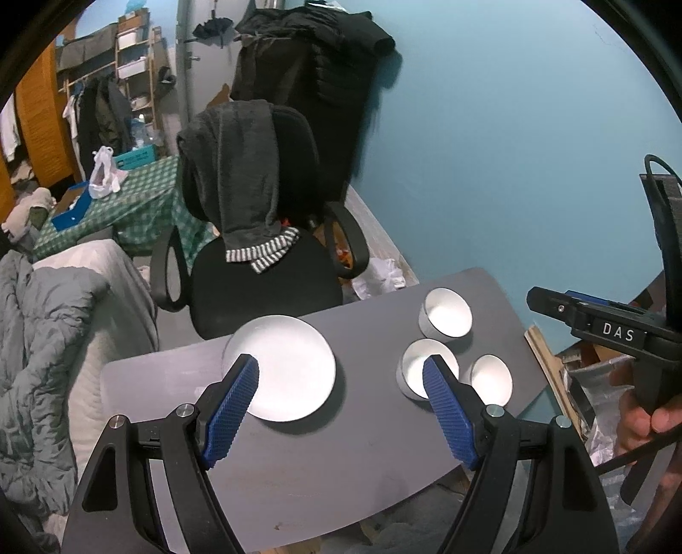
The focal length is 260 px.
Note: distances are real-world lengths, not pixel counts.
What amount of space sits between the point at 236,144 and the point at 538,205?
79.8cm

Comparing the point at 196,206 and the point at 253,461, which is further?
the point at 196,206

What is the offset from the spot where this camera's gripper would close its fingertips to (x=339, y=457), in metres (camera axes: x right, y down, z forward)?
(-0.002, 0.230, 0.218)

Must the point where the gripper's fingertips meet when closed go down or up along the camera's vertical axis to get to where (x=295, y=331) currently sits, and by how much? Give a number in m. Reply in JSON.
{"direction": "down", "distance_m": 0.038}

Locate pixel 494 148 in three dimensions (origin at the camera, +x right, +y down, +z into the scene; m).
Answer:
(0.378, -0.341, 0.500)

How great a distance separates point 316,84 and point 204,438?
100.0 centimetres

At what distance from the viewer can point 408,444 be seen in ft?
1.227

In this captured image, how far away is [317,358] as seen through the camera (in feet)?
1.346

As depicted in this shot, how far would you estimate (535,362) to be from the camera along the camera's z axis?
19.75 inches

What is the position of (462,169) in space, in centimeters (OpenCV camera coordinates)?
(33.6, -32.5, 61.9)

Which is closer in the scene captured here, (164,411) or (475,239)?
(164,411)

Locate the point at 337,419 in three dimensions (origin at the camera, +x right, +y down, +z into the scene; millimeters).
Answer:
(-5, 213, 384)

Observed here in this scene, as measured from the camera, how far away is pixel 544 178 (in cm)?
40.8

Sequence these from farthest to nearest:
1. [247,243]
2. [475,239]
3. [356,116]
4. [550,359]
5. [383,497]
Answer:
[356,116] > [247,243] > [475,239] > [550,359] > [383,497]

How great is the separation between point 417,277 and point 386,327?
0.508 m

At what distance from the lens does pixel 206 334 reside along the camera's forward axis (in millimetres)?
655

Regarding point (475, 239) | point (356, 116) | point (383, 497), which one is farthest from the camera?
point (356, 116)

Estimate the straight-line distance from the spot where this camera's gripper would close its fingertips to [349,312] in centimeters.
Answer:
37.3

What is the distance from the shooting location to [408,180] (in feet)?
2.757

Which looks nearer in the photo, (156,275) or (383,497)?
(383,497)

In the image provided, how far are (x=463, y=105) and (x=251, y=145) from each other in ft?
1.992

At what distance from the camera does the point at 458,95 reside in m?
0.519

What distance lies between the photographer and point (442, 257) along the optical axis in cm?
80.5

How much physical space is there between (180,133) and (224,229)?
353 millimetres

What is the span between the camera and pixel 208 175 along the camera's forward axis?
0.650 meters

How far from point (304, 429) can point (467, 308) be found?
37.9 centimetres

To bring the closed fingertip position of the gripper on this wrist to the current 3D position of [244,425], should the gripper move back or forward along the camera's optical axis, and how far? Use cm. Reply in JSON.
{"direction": "forward", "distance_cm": 22.0}
